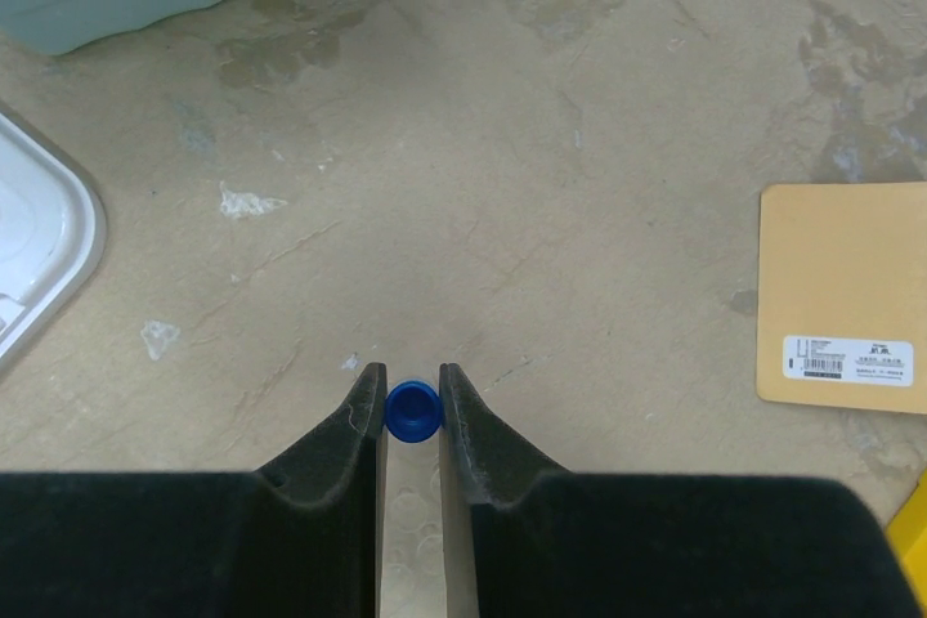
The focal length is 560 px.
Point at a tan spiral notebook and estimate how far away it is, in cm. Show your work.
Position in the image: (854, 238)
Endpoints: (856, 186), (856, 407)
Apparent span = 407 - 186 = 221 px
Actual span ≈ 10.3 cm
Depth = focal length · actual span / apparent span = 560 · 10.3 / 221 = 26.1 cm
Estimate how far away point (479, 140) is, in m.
0.264
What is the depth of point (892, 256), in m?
0.250
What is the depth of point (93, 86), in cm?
25.4
